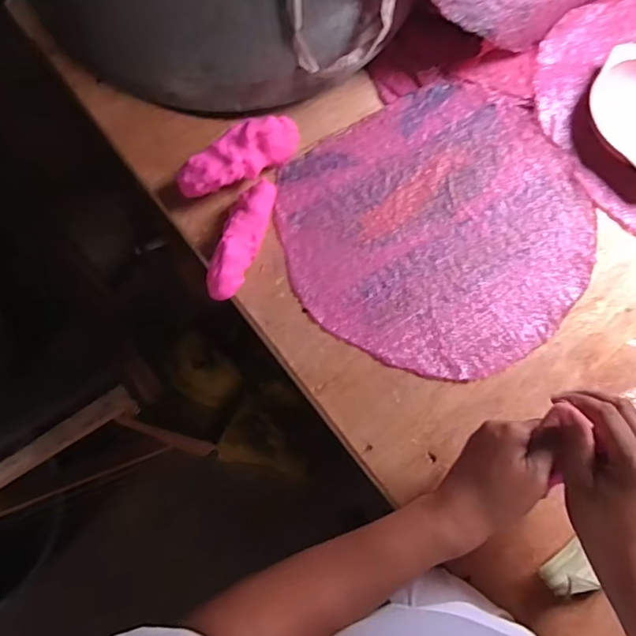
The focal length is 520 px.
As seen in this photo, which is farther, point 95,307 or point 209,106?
point 95,307

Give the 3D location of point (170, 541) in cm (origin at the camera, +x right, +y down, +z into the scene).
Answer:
(-35.1, 53.3, 124.0)

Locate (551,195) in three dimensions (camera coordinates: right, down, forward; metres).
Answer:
(0.256, -0.135, 0.572)

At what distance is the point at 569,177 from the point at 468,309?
0.199 m

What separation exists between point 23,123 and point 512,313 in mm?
1205

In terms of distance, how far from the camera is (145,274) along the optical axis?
146.7 cm

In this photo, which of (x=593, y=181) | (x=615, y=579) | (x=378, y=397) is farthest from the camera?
(x=593, y=181)

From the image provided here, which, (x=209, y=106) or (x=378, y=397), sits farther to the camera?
(x=209, y=106)

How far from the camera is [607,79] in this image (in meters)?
0.595

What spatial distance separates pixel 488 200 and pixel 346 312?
20.6 centimetres

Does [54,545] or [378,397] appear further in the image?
[54,545]

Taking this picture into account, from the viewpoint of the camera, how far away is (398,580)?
375 mm

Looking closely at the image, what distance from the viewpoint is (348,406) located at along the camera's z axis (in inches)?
19.51

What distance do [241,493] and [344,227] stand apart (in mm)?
935

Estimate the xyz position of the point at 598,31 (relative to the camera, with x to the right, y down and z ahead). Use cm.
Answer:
(34.9, -35.6, 64.7)

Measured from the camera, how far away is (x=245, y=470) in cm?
130.4

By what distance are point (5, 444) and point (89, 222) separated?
740mm

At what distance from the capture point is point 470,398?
50.0 cm

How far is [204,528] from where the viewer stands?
126.5cm

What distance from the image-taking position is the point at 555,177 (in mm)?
577

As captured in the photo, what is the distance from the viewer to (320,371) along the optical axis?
504mm

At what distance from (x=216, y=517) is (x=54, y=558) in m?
0.363

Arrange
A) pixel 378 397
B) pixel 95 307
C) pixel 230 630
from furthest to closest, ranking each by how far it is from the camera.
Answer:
pixel 95 307 → pixel 378 397 → pixel 230 630
